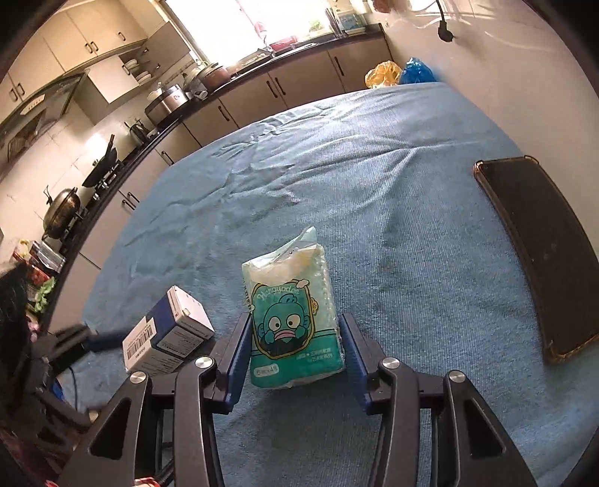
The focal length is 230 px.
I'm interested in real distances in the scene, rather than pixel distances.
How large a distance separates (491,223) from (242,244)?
0.202 metres

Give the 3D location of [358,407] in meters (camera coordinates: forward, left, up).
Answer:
(0.096, -0.032, -0.075)

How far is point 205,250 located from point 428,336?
20.8cm

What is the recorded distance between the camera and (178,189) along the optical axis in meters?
0.379

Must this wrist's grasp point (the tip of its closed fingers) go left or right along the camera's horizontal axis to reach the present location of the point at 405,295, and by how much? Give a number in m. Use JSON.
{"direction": "right", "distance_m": 0.062}

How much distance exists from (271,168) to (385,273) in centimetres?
19.5

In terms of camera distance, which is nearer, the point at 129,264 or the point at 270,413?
the point at 270,413

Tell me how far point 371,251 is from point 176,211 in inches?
11.83

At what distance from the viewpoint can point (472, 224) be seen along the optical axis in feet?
0.396

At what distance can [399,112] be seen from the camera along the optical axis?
231 mm

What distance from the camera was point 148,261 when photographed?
27.6cm

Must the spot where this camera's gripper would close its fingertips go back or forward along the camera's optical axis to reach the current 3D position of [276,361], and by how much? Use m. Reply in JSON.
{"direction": "back", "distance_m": 0.025}

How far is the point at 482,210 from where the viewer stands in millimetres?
122

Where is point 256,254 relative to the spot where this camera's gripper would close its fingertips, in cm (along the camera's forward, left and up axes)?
(5.9, 3.3, 4.0)

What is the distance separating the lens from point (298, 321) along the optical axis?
0.359 ft

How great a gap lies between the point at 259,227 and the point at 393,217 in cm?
11.6

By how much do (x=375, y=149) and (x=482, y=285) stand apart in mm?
166

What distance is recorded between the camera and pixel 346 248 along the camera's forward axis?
0.155 m

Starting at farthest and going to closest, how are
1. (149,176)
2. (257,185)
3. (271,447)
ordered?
(149,176)
(257,185)
(271,447)

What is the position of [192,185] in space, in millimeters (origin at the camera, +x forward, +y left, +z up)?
(353, 176, 126)

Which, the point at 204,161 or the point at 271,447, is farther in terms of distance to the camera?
the point at 204,161

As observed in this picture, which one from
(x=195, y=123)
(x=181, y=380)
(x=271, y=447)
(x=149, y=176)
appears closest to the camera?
(x=181, y=380)

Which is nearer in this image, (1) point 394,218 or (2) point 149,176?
(1) point 394,218

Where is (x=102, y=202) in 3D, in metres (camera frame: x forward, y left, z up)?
(0.798, 0.935, 0.274)

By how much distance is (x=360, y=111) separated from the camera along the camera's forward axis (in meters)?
0.270

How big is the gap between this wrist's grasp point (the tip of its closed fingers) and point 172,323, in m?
0.084

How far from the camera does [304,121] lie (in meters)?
0.315
